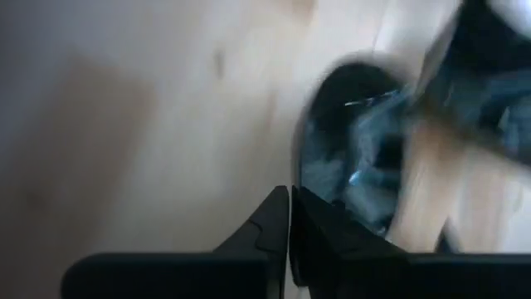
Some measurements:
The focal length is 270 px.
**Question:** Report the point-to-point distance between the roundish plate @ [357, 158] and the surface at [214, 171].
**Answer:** Around 2.7 in, point to point.

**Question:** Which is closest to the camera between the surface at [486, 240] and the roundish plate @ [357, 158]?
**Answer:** The roundish plate @ [357, 158] is in front.

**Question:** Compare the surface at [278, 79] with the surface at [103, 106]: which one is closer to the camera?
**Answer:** The surface at [103, 106] is closer.

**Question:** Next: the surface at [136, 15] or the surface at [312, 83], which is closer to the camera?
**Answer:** Looks like the surface at [136, 15].

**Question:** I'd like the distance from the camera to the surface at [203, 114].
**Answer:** Approximately 5.0 in.

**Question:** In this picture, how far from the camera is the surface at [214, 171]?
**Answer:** It's 4.9 in away.

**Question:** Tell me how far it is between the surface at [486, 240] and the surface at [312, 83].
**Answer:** Somewhere around 5.9 in.

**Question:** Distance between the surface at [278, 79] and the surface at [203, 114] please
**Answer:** It comes to 1.7 in.

